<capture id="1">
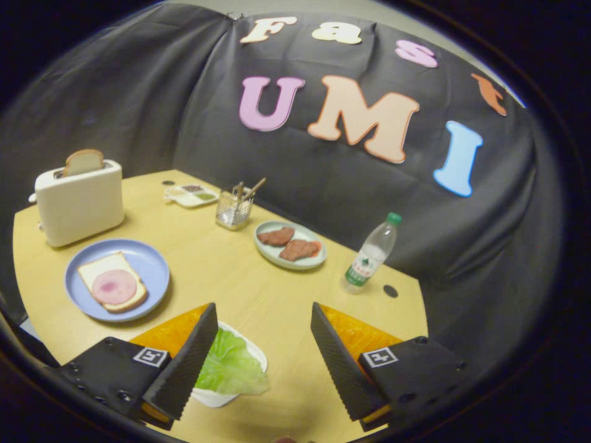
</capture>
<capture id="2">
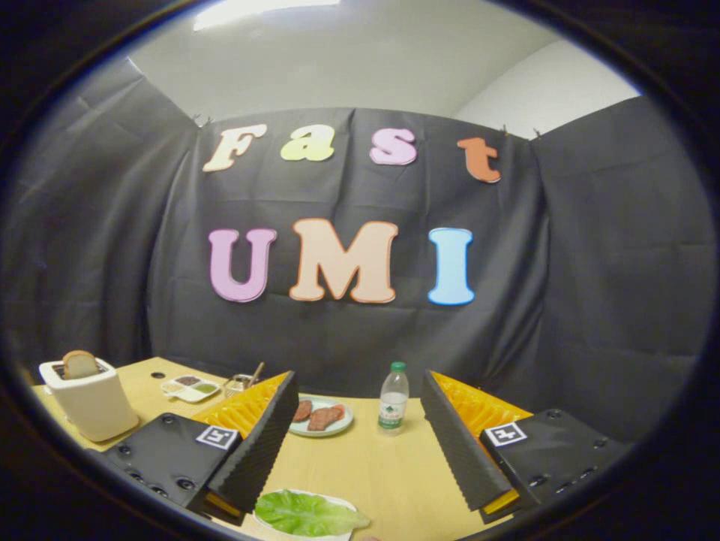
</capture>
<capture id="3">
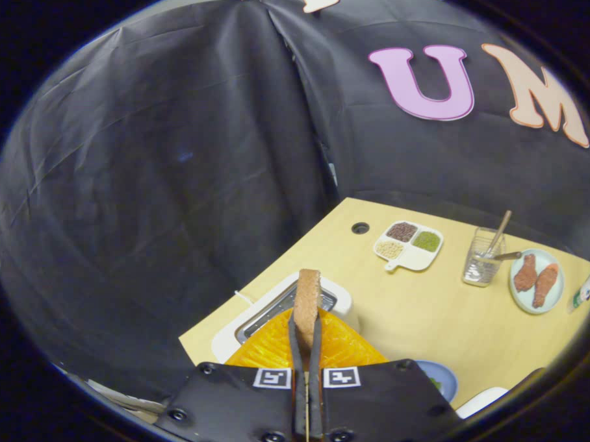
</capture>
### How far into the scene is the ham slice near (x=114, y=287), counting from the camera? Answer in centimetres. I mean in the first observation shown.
20.2 centimetres.

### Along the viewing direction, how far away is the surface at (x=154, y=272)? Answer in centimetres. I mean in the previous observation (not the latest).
80.8 centimetres.

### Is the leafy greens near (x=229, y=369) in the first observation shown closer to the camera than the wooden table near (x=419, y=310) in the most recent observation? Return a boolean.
True

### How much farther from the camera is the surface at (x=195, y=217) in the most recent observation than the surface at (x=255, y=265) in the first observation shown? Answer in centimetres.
13.2 centimetres.

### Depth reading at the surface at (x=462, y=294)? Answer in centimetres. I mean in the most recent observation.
31.5 centimetres.

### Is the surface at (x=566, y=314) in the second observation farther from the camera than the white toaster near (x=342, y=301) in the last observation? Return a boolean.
True

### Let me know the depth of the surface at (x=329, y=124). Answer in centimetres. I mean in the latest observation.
71.0 centimetres.

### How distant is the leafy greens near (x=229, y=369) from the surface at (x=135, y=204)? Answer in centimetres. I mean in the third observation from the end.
57.6 centimetres.

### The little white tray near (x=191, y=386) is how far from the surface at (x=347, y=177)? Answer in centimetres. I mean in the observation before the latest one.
97.6 centimetres.

